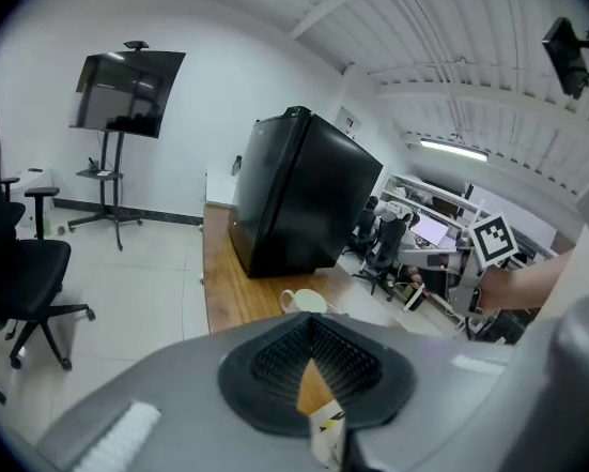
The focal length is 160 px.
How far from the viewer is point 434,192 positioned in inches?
104.33

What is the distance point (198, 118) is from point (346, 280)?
2044 millimetres

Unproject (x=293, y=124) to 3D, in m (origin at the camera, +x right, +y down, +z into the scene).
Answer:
(-0.005, -0.254, 0.326)

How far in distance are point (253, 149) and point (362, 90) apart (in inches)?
101.62

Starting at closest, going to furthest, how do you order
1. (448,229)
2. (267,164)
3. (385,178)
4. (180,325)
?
1. (267,164)
2. (180,325)
3. (448,229)
4. (385,178)

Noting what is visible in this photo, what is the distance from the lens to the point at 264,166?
420 mm

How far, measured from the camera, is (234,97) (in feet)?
4.586

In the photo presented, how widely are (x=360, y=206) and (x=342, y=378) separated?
22.38 inches

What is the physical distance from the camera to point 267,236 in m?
0.438

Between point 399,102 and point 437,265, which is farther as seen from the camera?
point 399,102

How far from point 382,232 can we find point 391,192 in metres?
1.752

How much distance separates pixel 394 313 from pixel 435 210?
12.853ft

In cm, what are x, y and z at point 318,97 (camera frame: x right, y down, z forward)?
(28.4, -181.3, 171.5)

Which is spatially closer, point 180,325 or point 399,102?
point 180,325

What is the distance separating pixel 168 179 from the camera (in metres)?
1.541

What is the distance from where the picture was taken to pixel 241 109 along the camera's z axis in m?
1.492

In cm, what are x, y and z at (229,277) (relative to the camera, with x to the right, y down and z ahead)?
(-19.3, 12.3, 45.4)

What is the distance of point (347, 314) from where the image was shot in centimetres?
47.7

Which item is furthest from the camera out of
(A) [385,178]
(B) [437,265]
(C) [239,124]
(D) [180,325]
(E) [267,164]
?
(A) [385,178]

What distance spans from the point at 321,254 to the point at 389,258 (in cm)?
154.0

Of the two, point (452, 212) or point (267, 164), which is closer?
point (267, 164)

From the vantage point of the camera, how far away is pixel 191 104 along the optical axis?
1257 mm

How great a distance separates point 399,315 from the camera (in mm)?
1699
